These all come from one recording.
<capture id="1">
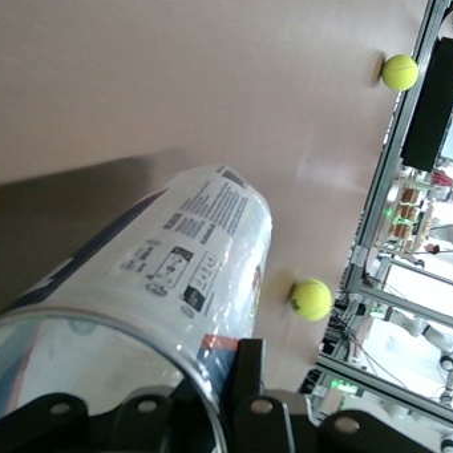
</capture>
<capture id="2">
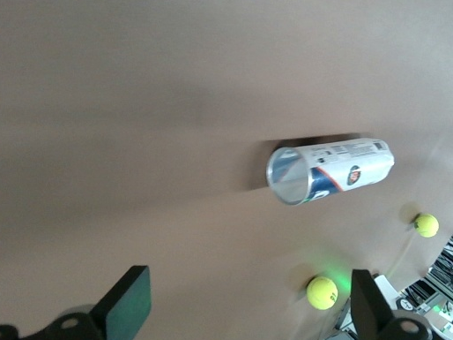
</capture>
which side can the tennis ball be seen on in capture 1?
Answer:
right
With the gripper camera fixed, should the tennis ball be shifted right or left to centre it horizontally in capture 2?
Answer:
left
